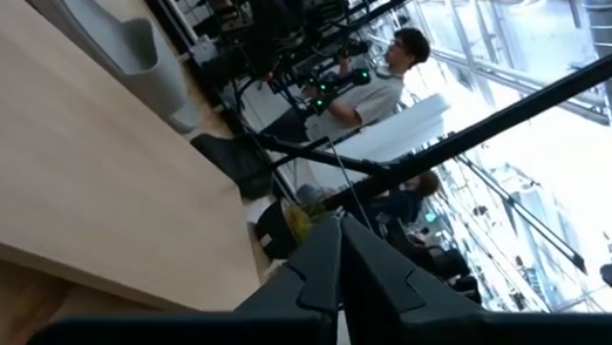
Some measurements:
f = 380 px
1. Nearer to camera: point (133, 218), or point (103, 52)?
point (133, 218)
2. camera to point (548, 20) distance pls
about 327.4 cm
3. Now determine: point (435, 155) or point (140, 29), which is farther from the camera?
point (435, 155)
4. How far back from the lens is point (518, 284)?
about 426.9 cm
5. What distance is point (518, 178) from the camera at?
about 434.3 cm
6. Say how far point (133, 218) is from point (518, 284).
about 489.4 cm
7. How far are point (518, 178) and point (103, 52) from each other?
about 478.2 cm
